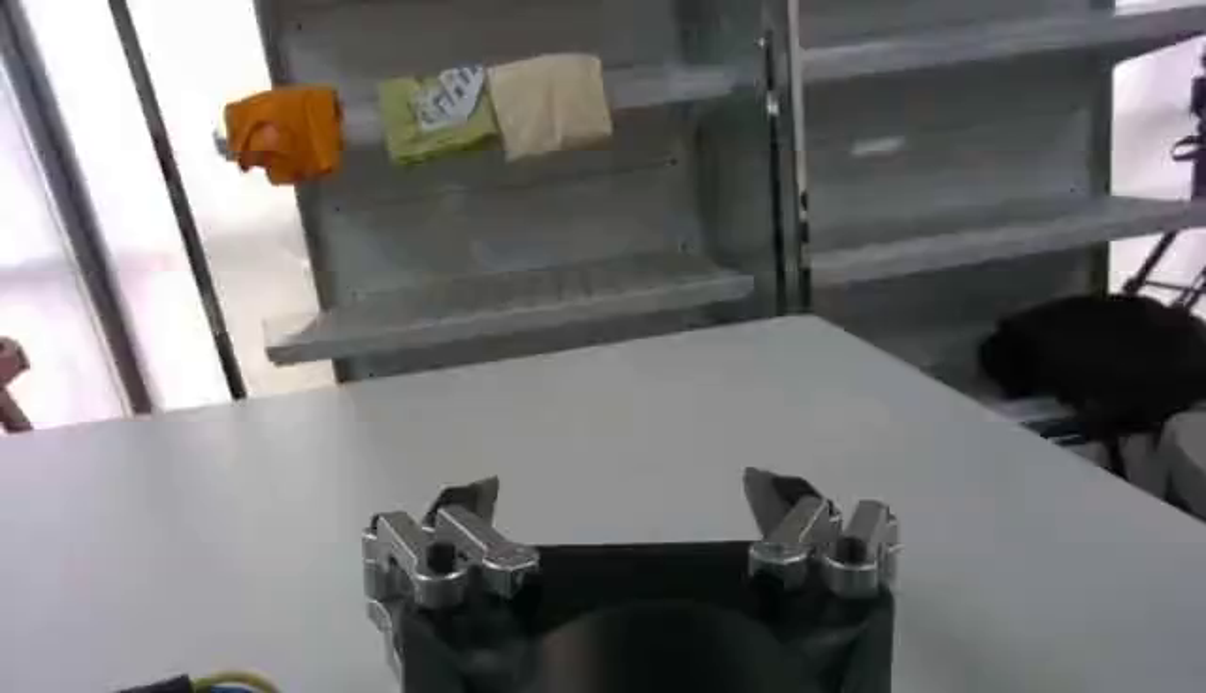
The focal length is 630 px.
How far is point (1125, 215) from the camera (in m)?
1.254
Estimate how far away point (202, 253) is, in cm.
99.8
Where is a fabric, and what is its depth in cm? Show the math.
Pixel: (547, 89)
Edges: (495, 115), (604, 92)
Apparent size = √((604 − 495)² + (115 − 92)²) = 111 px
Physical size ≈ 18.9 cm
Distance = focal length × physical size / apparent size = 630 × 18.9 / 111 = 107.3 cm
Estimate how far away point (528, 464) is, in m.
0.397
